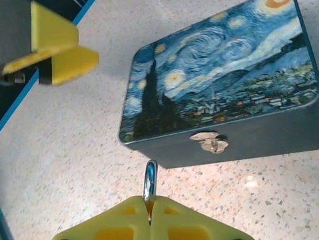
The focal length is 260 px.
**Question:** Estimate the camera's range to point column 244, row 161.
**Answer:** ~0.253 m

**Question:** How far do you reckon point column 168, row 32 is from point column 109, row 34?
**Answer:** ~0.175 m

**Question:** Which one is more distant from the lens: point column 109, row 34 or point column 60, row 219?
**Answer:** Point column 109, row 34

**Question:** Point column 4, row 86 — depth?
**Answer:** ~0.677 m

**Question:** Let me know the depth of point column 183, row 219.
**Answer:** ~0.075 m

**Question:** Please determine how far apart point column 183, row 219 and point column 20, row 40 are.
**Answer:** ~0.169 m

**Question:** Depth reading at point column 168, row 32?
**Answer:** ~0.428 m

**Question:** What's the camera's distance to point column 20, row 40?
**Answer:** ~0.177 m

